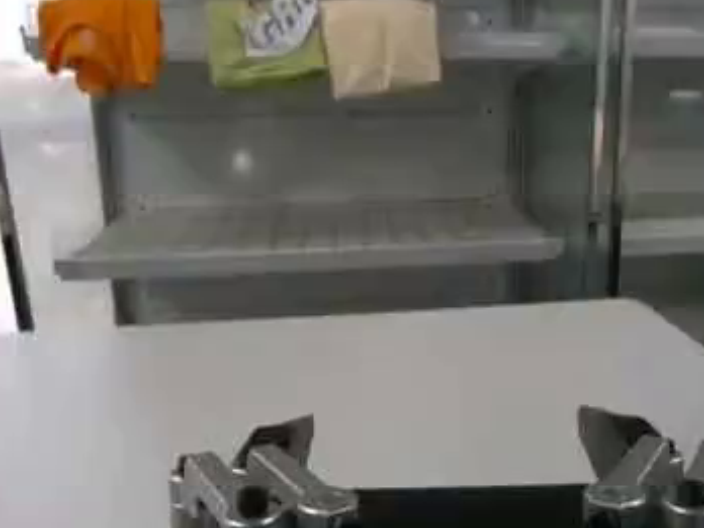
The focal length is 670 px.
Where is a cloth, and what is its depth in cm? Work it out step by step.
Location: (100, 27)
Opposite edges: (41, 43), (160, 43)
Apparent size = 160 - 41 = 119 px
Physical size ~ 18.4 cm
Depth = focal length * physical size / apparent size = 670 * 18.4 / 119 = 103.6 cm
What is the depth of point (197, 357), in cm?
57.9
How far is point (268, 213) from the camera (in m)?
1.469
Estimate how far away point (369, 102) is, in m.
1.501
